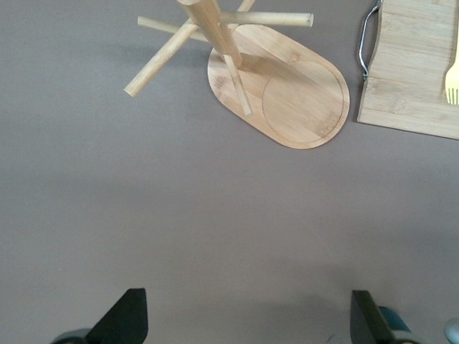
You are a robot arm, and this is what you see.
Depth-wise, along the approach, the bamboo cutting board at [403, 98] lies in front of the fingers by 35.0 cm.
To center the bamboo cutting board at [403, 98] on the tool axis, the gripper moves 20.3 cm right and 14.8 cm up.
